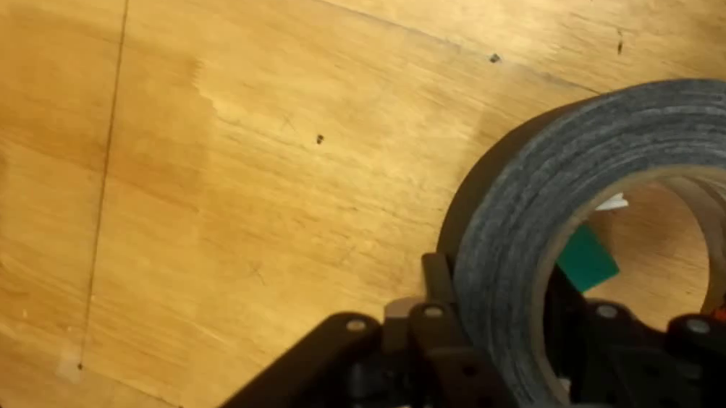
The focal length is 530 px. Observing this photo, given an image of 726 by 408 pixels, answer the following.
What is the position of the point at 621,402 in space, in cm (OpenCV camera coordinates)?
(4.5, 3.5, 8.9)

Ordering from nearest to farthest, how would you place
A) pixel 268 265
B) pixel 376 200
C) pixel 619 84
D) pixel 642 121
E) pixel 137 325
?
pixel 642 121 < pixel 619 84 < pixel 376 200 < pixel 268 265 < pixel 137 325

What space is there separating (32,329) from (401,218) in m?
0.301

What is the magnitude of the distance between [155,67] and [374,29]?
141 mm

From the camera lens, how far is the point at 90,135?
365mm

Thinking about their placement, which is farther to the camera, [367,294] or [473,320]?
[367,294]

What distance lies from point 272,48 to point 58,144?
6.62 inches

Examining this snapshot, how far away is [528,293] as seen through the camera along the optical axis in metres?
0.139

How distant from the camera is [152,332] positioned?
0.389 metres

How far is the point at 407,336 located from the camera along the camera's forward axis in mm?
122

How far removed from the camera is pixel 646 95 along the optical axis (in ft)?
0.427

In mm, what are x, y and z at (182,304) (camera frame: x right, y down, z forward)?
(-126, 70, 377)

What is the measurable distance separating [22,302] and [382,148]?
30.3cm

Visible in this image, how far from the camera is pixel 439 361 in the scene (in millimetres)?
98

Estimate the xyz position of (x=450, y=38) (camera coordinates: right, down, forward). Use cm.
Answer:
(4.9, -9.2, 29.6)

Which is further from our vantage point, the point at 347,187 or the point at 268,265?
the point at 268,265

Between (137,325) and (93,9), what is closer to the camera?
(93,9)

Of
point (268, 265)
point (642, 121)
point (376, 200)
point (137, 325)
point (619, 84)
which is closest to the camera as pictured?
point (642, 121)

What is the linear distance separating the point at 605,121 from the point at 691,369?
61 mm

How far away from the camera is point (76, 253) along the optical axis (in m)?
0.389

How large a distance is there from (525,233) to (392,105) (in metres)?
0.189

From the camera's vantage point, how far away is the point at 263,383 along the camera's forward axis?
0.100 meters

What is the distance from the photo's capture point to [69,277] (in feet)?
1.297
